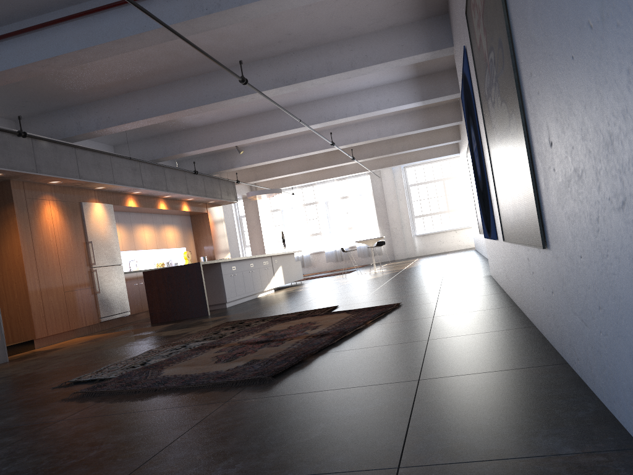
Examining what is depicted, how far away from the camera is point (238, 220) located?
949 inches

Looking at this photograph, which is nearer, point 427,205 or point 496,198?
point 496,198

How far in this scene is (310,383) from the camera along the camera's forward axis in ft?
10.6

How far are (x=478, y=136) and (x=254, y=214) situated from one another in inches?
616

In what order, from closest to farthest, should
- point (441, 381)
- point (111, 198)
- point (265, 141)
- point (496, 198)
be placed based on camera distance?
point (441, 381) → point (496, 198) → point (111, 198) → point (265, 141)

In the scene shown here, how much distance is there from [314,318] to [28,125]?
6.88 meters

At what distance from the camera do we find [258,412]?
2788 mm

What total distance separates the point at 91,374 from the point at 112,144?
8811 millimetres

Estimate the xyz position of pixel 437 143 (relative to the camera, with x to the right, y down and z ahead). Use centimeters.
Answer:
(298, -325, 1674)

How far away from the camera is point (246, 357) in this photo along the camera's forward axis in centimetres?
432

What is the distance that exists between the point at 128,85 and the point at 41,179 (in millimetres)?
2106

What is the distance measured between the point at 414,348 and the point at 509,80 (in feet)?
5.96

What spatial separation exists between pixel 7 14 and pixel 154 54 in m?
2.04

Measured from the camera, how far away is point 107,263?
1061 centimetres

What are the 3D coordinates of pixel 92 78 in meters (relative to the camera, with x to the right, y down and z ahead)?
(-3.78, -2.61, 8.36)

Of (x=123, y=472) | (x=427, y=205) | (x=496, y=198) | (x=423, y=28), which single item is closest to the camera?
(x=123, y=472)

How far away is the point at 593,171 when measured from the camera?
1.70 meters

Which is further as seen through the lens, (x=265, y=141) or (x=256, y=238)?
(x=256, y=238)

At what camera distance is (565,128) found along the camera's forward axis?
6.45 feet

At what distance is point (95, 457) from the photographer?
2486mm

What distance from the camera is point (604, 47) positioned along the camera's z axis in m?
1.41

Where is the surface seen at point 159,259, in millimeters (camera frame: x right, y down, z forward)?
(-4651, 257, 14094)

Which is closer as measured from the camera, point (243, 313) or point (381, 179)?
point (243, 313)
